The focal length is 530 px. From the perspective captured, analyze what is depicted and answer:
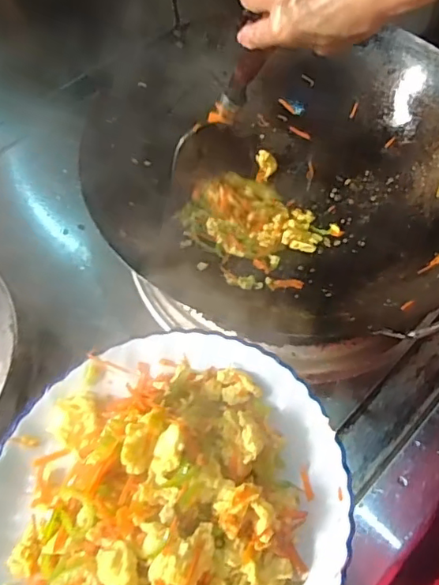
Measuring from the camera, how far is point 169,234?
0.574 metres

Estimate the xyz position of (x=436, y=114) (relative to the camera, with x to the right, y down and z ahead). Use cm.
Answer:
(25.9, -21.3, 57.8)

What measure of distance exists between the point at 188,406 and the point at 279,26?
280mm

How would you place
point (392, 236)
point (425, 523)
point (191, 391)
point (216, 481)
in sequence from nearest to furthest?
1. point (216, 481)
2. point (191, 391)
3. point (425, 523)
4. point (392, 236)

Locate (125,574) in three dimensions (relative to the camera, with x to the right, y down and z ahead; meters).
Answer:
(-0.049, 0.158, 0.327)

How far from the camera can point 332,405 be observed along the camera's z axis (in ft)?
1.942

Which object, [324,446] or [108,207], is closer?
[324,446]

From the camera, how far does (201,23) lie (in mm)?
614

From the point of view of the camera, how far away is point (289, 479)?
36.8 centimetres

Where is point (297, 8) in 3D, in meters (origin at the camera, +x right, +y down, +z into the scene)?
(0.057, -0.205, 0.362)

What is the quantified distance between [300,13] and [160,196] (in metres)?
0.276

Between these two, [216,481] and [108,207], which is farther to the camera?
[108,207]

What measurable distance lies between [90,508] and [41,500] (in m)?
0.049

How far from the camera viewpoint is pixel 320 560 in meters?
0.339

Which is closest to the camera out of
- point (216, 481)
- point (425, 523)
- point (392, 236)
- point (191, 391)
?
point (216, 481)

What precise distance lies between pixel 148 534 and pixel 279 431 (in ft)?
0.342

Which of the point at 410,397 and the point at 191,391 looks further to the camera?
the point at 410,397

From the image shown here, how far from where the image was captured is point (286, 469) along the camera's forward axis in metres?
0.372

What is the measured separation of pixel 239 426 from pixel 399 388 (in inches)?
12.55

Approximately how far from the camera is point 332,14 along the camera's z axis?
35.6cm

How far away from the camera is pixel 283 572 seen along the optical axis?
0.335 meters

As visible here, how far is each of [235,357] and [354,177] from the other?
0.337m

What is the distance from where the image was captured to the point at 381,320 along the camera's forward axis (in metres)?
0.461
